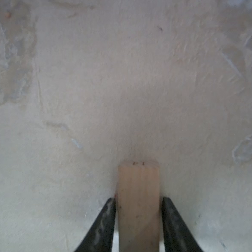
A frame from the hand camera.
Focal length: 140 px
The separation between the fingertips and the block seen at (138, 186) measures 0.8in.
